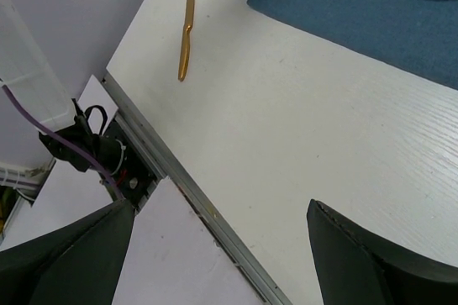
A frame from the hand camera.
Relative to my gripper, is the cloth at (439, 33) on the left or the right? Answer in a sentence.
Relative to the end effector, the cloth at (439, 33) falls on the right.
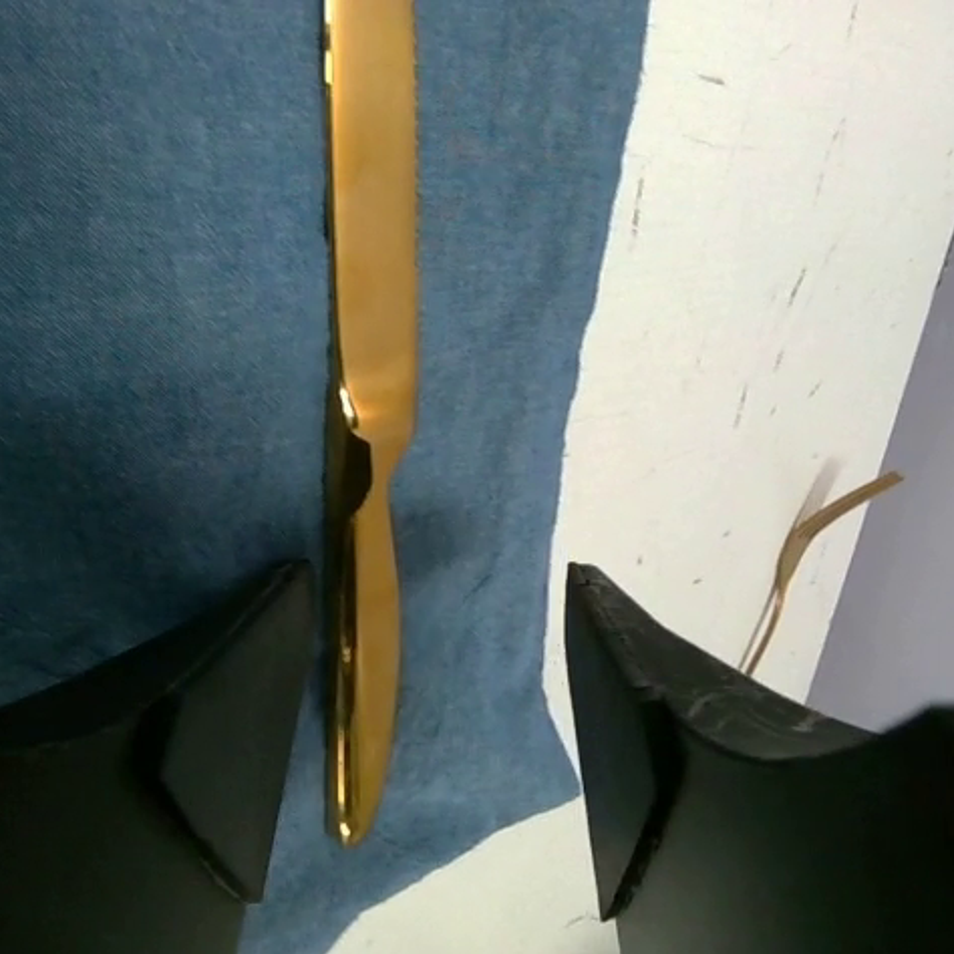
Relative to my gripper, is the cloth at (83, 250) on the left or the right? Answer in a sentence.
Relative to the end effector, the cloth at (83, 250) falls on the left.
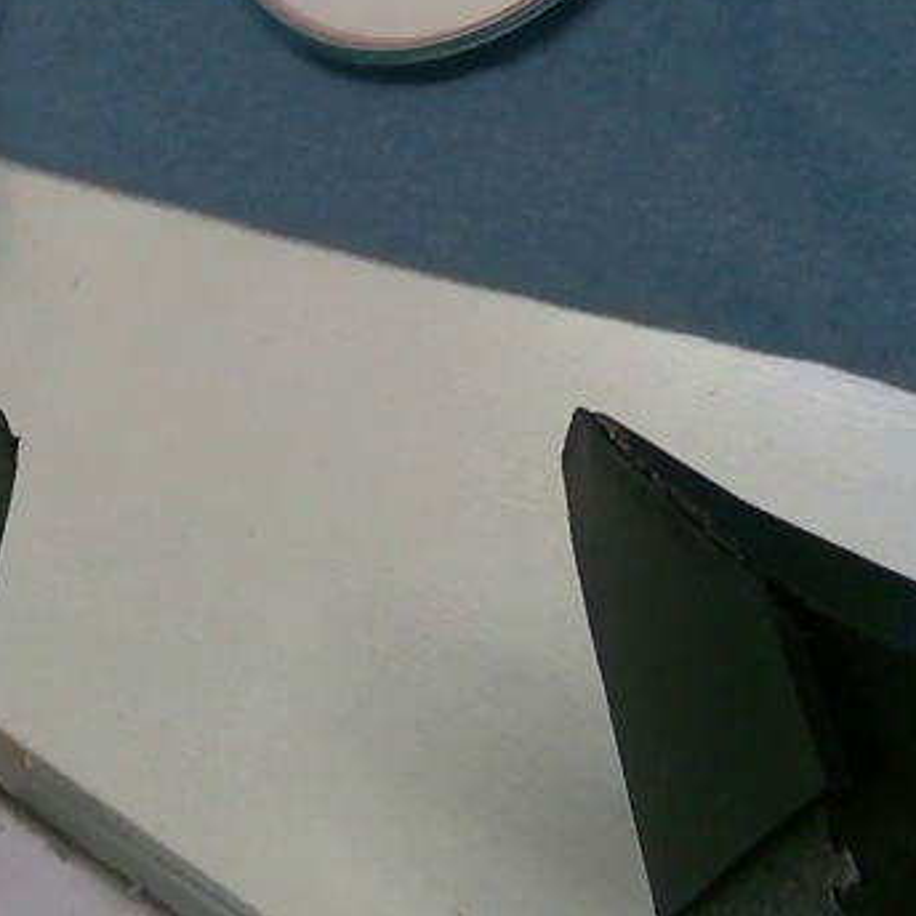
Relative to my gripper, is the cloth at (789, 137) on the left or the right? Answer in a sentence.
Relative to the end effector, the cloth at (789, 137) falls on the right.
